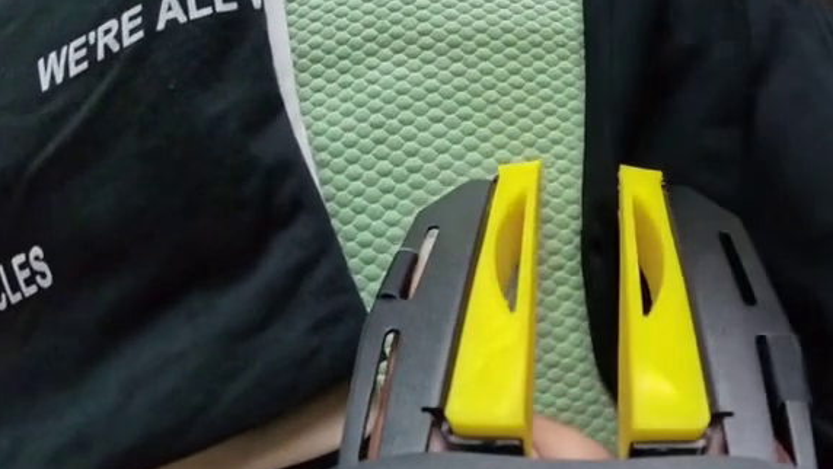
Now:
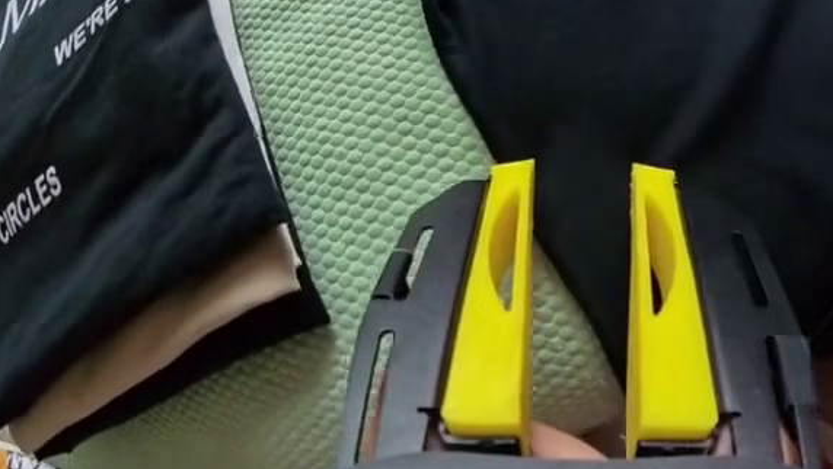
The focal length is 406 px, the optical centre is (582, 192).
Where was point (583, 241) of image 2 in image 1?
hidden
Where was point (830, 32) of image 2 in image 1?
out of view
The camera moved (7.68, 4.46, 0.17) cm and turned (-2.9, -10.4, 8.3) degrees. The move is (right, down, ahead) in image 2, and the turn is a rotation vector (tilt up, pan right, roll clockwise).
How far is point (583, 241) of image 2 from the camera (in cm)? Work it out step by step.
Same point in image 1: hidden, so can't triangulate
Estimated depth ≈ 16.0 cm
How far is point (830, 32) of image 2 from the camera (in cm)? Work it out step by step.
Same point in image 1: out of view, so can't triangulate
Estimated depth ≈ 18.0 cm
